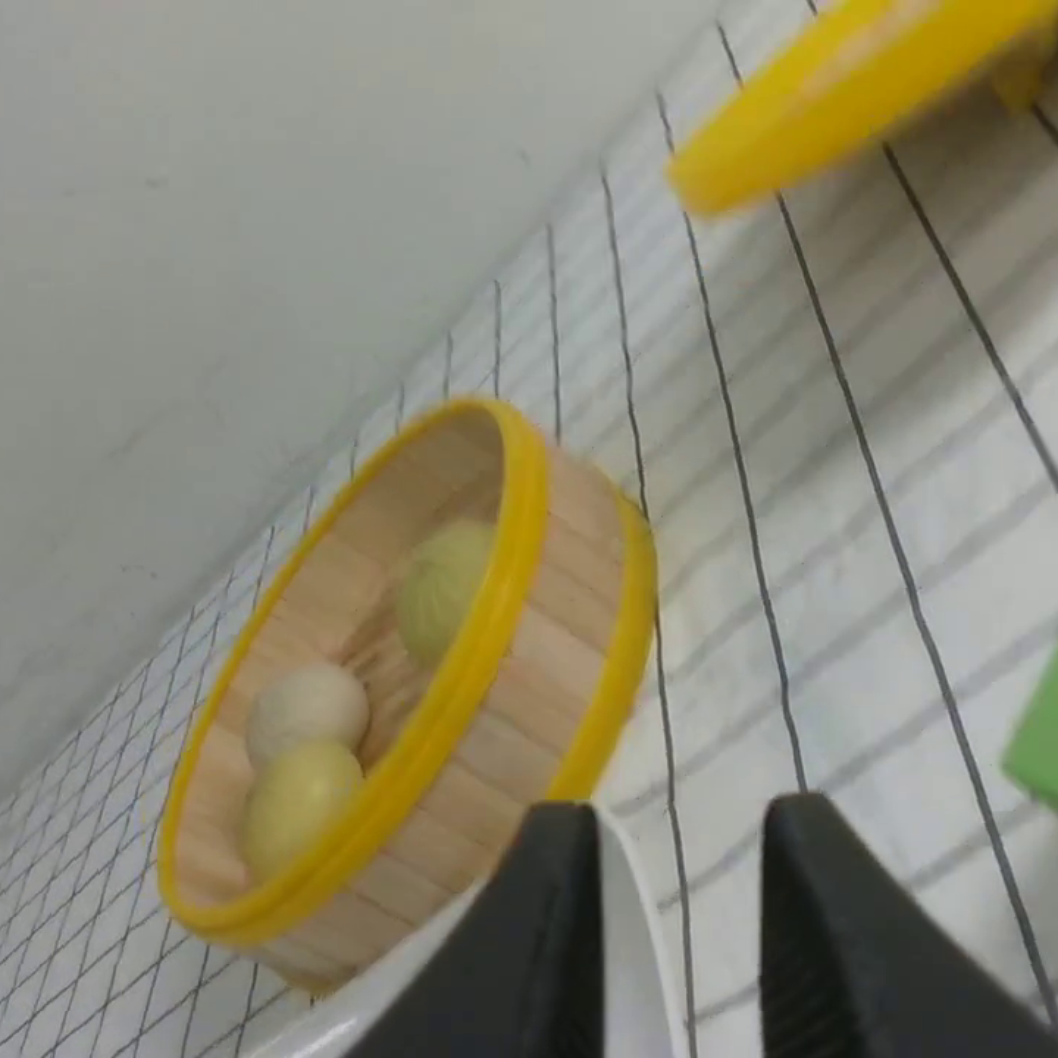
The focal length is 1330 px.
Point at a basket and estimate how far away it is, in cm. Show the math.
Location: (491, 739)
Endpoints: (244, 951), (589, 464)
Apparent size = √((589 - 244)² + (951 - 464)²) = 597 px
Physical size ≈ 20.6 cm
Depth = focal length × physical size / apparent size = 1330 × 20.6 / 597 = 45.9 cm
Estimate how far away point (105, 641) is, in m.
0.95
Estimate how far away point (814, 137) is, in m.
0.37
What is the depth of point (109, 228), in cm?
77.3
